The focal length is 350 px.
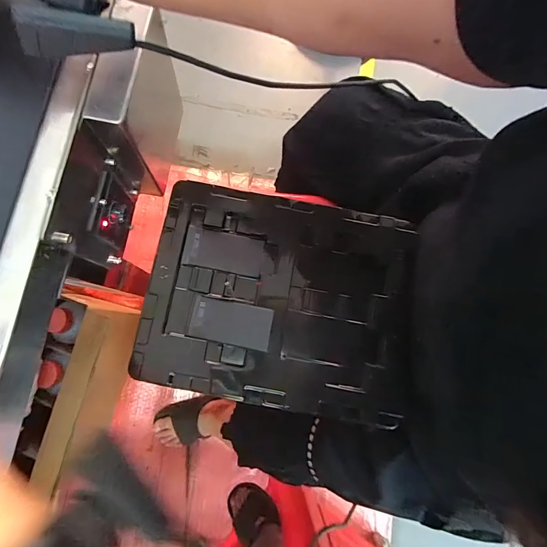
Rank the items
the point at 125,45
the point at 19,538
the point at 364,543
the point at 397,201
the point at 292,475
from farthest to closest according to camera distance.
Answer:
1. the point at 364,543
2. the point at 292,475
3. the point at 397,201
4. the point at 125,45
5. the point at 19,538

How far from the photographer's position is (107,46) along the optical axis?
8.37 inches

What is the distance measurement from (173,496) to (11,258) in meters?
0.854

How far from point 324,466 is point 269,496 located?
1.145 ft

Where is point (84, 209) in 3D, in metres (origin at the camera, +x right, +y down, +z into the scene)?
(-0.340, -0.115, 0.600)

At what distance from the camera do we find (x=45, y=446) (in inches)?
19.89

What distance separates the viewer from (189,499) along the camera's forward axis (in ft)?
2.940

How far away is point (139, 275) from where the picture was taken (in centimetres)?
49.8

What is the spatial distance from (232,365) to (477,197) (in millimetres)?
288

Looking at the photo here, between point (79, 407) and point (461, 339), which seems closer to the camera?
point (461, 339)

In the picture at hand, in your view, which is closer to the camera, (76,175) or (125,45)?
(125,45)

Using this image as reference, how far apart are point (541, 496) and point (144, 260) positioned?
923mm

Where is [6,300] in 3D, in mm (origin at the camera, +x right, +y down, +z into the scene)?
(-180, 18, 225)

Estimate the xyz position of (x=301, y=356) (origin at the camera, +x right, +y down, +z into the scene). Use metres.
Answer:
(0.028, 0.085, 0.379)

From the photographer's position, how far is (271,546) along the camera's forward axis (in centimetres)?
70.5

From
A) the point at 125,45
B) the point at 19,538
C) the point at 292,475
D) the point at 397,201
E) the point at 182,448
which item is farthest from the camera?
the point at 182,448

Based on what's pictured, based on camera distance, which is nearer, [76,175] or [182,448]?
[76,175]

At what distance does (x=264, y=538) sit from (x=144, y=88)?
1179mm

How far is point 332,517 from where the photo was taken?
0.743 m

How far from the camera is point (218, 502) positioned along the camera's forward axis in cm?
90.6

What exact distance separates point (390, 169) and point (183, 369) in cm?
37.1

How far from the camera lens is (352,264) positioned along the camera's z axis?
0.402m

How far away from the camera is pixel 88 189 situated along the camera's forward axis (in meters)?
0.599
